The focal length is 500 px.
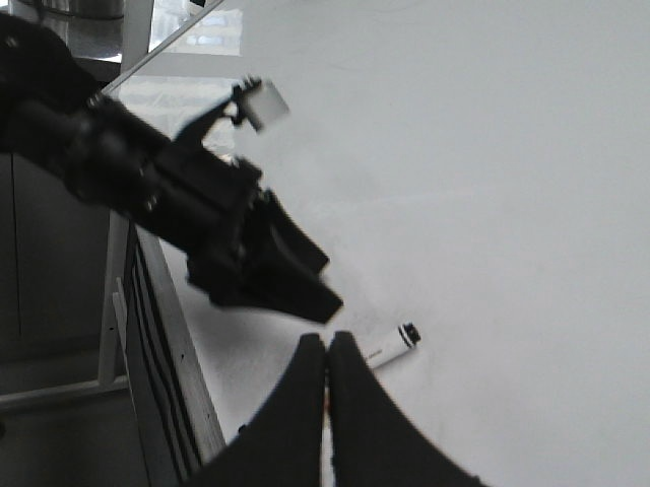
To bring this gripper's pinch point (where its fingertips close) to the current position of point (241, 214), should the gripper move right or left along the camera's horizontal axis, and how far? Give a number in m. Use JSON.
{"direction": "left", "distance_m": 0.050}

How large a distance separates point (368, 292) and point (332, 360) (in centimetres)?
27.9

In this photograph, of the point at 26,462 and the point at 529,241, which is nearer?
the point at 529,241

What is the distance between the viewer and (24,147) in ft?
0.877

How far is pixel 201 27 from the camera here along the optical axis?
767mm

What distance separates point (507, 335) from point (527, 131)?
158 millimetres

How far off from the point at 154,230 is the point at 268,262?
68mm

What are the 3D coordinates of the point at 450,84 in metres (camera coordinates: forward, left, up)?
(0.436, -0.106, 0.129)

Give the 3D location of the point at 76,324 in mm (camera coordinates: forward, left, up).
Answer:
(1220, 614, -222)

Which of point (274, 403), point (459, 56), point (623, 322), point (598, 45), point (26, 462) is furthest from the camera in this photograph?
point (26, 462)

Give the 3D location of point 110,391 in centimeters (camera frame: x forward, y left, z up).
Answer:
(128.0, 55.9, -40.4)

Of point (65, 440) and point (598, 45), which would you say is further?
point (65, 440)

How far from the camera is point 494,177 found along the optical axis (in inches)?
14.53

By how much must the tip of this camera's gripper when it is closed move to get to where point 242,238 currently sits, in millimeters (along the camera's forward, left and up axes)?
(172, 51, 28)

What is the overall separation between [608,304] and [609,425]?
0.067 metres

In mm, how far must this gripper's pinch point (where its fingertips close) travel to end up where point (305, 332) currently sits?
266

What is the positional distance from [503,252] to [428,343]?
0.080m

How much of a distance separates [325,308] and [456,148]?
0.185m

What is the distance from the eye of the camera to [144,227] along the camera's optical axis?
28.5 centimetres

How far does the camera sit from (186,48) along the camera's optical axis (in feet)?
2.479

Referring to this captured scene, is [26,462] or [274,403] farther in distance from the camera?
[26,462]

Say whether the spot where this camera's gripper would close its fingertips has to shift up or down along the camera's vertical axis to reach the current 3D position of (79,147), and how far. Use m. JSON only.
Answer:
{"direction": "up", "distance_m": 0.076}

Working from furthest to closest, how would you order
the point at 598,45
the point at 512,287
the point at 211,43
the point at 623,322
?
1. the point at 211,43
2. the point at 598,45
3. the point at 512,287
4. the point at 623,322

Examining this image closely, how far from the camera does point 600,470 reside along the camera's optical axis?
0.250 metres

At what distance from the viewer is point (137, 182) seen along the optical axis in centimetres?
27.2

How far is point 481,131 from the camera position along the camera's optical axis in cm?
39.5

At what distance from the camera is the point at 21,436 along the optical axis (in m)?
1.227
